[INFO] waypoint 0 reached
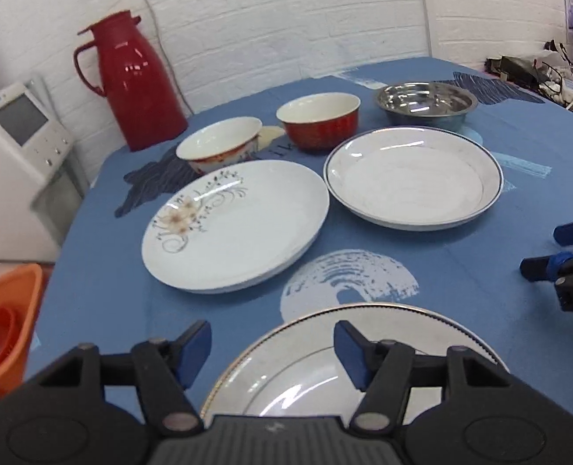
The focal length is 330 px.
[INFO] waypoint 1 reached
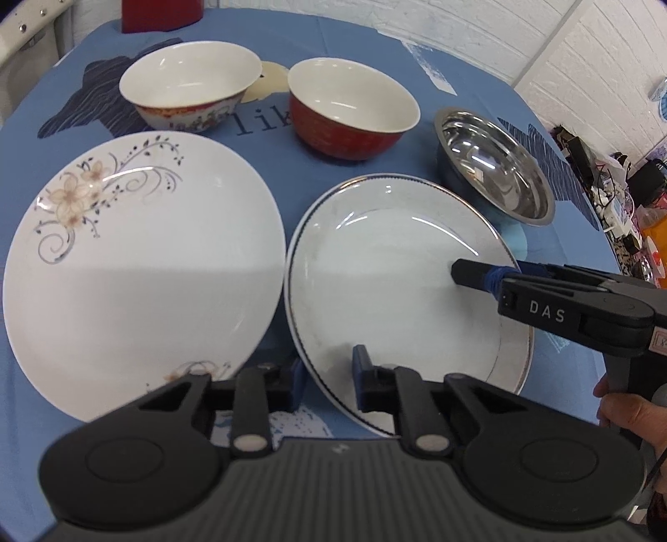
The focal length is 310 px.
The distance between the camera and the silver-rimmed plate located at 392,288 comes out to 8 in.
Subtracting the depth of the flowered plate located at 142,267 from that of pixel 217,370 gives -1 in.
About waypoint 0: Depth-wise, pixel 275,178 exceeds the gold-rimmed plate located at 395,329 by 6 in.
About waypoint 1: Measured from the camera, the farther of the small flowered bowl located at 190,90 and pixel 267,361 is the small flowered bowl located at 190,90.
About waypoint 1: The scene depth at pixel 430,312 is 8 in.
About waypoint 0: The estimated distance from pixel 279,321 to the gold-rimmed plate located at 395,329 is 3 in.
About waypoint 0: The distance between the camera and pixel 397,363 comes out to 3 in.
